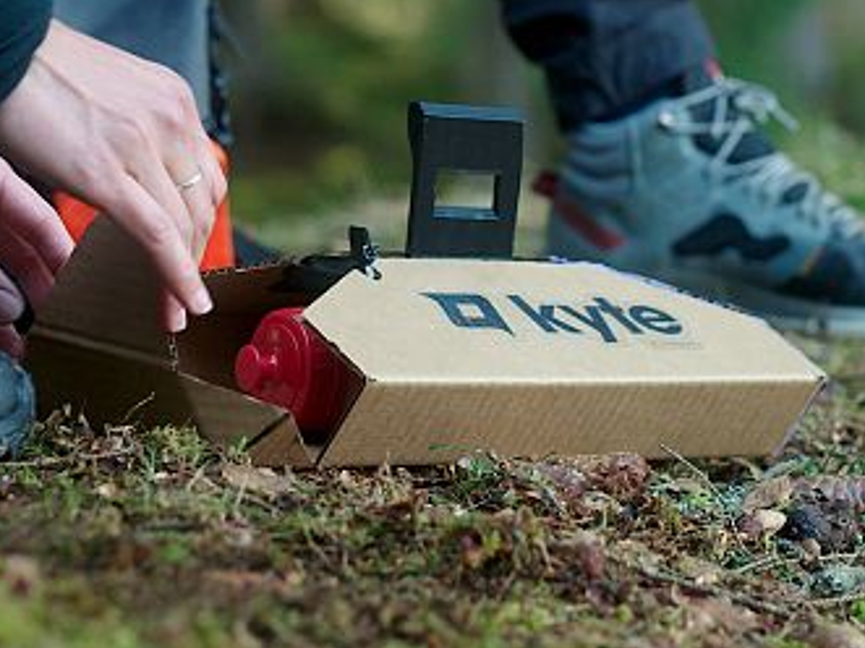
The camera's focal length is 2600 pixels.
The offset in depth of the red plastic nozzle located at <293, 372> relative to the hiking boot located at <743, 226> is -39 cm.
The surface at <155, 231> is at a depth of 96 cm.
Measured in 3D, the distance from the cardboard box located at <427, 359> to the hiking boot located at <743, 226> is 45 cm.
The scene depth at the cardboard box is 101 cm.
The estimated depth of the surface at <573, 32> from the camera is 141 cm.
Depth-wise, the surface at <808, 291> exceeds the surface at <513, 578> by 51 cm.
